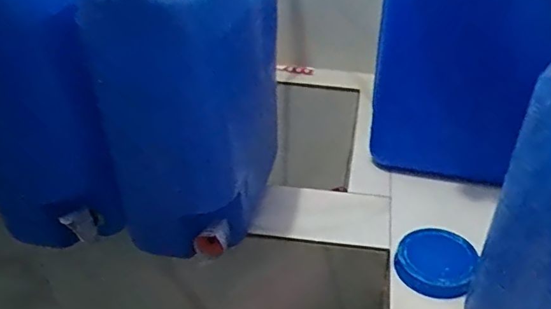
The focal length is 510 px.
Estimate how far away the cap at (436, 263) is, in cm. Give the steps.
Opposite edges: (393, 262), (477, 262)
Actual span ≈ 12.3 cm
Span in pixels = 477 - 393 = 84 px
Depth = focal length * actual span / span in pixels = 510 * 12.3 / 84 = 74.7 cm
